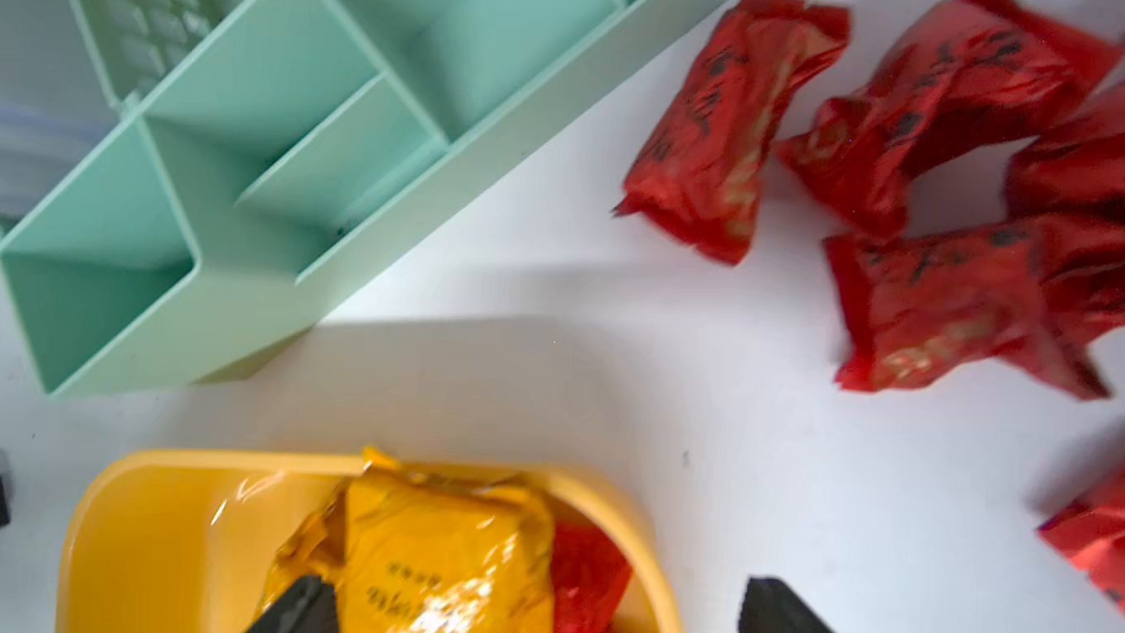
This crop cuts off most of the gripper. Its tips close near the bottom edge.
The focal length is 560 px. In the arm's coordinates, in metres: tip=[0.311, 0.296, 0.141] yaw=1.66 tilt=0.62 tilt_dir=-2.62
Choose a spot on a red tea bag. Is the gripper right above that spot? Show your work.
Red tea bag: pixel (986, 73)
Where the gripper would land: (591, 504)
Error right in the picture ≈ 0.112 m
Error up in the picture ≈ 0.116 m
Picture right, in the arm's axes = (cos(yaw), sin(yaw)) = (cos(1.66), sin(1.66)) = (-0.089, 0.996)
Picture up, in the arm's axes = (-sin(yaw), cos(yaw)) = (-0.996, -0.089)
Move = error right × picture right + error up × picture up = 0.112 × (-0.089, 0.996) + 0.116 × (-0.996, -0.089) = (-0.126, 0.101) m
Goal = tip + move = (0.311, 0.296) + (-0.126, 0.101) = (0.185, 0.397) m
Length of the move = √((-0.126)² + 0.101²) = 0.161 m
Lined up (within 0.02 m)? 0.161 ≥ 0.02, so no
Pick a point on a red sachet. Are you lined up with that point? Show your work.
Red sachet: pixel (778, 41)
Where the gripper would land: (591, 504)
Error right in the picture ≈ 0.058 m
Error up in the picture ≈ 0.136 m
Picture right, in the arm's axes = (cos(yaw), sin(yaw)) = (cos(1.66), sin(1.66)) = (-0.089, 0.996)
Picture up, in the arm's axes = (-sin(yaw), cos(yaw)) = (-0.996, -0.089)
Move = error right × picture right + error up × picture up = 0.058 × (-0.089, 0.996) + 0.136 × (-0.996, -0.089) = (-0.141, 0.046) m
Goal = tip + move = (0.311, 0.296) + (-0.141, 0.046) = (0.170, 0.342) m
Length of the move = √((-0.141)² + 0.046²) = 0.148 m
Lined up (within 0.02 m)? 0.148 ≥ 0.02, so no
